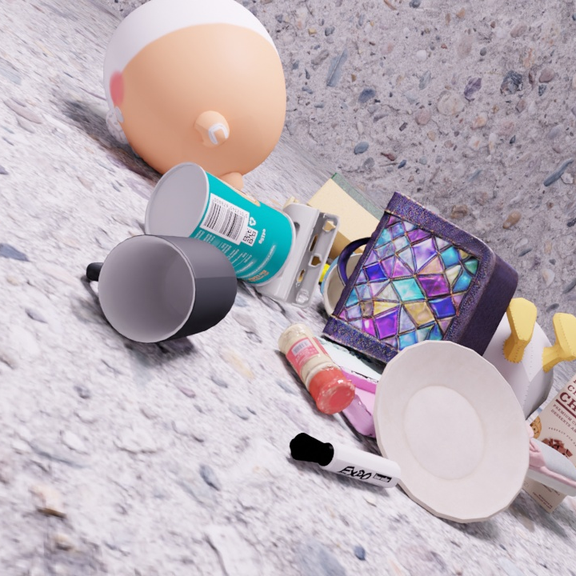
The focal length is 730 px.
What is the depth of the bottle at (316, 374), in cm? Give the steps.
Edges: (288, 326), (344, 409)
True size ≈ 10.2 cm
Apparent size = √((344 − 288)² + (409 − 326)²) = 100 px
Depth = focal length × true size / apparent size = 730 × 10.2 / 100 = 74.5 cm
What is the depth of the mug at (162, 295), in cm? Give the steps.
Edges: (90, 280), (237, 280)
True size ≈ 12.4 cm
Apparent size = 237 − 90 = 147 px
Depth = focal length × true size / apparent size = 730 × 12.4 / 147 = 61.6 cm
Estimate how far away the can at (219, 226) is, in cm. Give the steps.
Edges: (153, 190), (287, 256)
True size ≈ 17.3 cm
Apparent size = √((287 − 153)² + (256 − 190)²) = 149 px
Depth = focal length × true size / apparent size = 730 × 17.3 / 149 = 84.8 cm
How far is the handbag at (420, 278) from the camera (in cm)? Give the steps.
Edges: (341, 253), (492, 338)
True size ≈ 22.1 cm
Apparent size = √((492 − 341)² + (338 − 253)²) = 173 px
Depth = focal length × true size / apparent size = 730 × 22.1 / 173 = 93.3 cm
